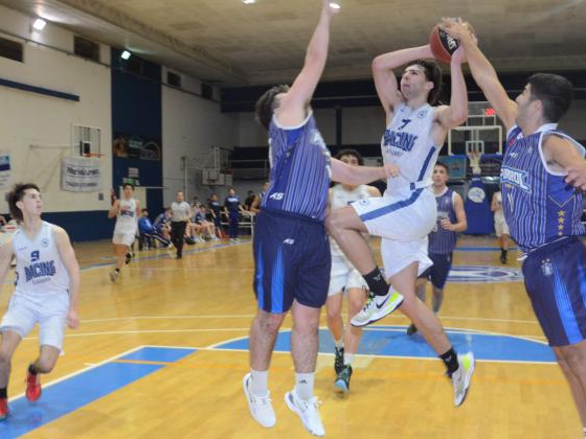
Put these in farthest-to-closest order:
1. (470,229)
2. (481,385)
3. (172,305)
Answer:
(470,229) > (172,305) > (481,385)

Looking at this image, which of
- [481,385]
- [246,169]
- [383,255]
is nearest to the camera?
[383,255]

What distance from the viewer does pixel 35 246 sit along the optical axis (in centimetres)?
527

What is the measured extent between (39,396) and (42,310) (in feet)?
2.09

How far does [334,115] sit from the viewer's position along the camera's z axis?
3378cm

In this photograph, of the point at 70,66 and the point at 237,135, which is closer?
the point at 70,66

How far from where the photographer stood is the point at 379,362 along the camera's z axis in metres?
6.47

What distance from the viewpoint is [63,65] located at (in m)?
21.5

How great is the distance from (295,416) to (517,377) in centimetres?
203

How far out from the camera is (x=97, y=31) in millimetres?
21679

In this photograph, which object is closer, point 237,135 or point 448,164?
point 448,164

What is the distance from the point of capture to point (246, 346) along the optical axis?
23.6 feet

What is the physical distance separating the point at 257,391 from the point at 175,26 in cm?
2053

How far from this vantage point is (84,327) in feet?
27.1

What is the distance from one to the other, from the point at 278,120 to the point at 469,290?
8.45 metres

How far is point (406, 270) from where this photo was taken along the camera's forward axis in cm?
461

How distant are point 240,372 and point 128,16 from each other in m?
17.6

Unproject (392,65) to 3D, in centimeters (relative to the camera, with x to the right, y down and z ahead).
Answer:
(64, -100, 457)

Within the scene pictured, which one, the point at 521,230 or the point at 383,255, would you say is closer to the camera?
the point at 521,230

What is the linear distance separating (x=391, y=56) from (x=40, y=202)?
2.80 metres

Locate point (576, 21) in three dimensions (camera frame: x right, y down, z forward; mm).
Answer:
(9016, -6323, 22789)

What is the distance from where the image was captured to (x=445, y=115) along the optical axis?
4.43 m

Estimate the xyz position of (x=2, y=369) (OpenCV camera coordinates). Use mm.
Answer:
(-2041, 1056, 4877)
